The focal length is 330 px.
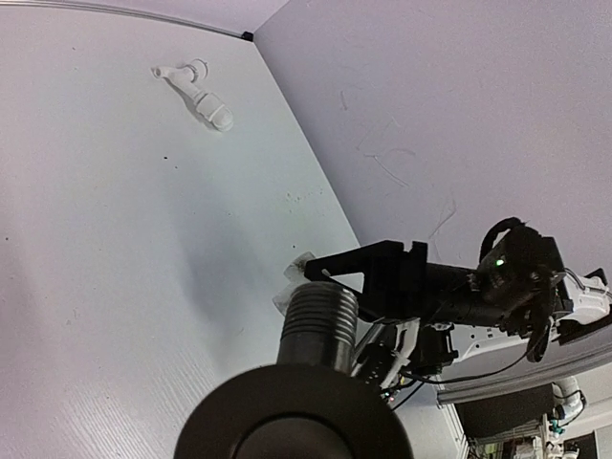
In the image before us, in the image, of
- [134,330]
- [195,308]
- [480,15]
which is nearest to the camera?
[134,330]

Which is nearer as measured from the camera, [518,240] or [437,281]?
[518,240]

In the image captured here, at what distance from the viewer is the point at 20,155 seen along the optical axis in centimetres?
25.6

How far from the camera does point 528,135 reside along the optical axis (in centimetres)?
48.8

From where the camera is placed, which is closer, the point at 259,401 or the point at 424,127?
the point at 259,401

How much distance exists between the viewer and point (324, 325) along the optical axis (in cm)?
7.7

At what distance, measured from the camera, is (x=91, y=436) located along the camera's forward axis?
0.700ft

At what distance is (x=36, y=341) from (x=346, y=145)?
2.130ft

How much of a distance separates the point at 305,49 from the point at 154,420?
756 millimetres

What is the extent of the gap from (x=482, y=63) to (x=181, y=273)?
0.63 m

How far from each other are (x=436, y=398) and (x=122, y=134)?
0.86m

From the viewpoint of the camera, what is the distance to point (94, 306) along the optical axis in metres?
0.27

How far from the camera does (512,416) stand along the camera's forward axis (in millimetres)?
1129

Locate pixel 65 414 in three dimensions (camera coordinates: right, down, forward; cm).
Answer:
(-20.9, 17.2, 20.6)

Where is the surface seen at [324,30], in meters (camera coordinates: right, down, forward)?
(0.061, -0.441, 0.651)

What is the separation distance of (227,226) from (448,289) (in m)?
0.30

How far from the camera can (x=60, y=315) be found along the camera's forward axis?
0.796 ft

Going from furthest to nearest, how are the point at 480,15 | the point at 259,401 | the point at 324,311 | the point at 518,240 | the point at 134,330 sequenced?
the point at 480,15 → the point at 134,330 → the point at 518,240 → the point at 324,311 → the point at 259,401

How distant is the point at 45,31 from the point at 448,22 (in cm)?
70.1

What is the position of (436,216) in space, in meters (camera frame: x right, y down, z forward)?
(0.283, -0.015, 0.623)

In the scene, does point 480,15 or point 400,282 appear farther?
point 480,15

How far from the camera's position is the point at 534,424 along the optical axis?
1.83 metres

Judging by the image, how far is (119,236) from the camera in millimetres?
321
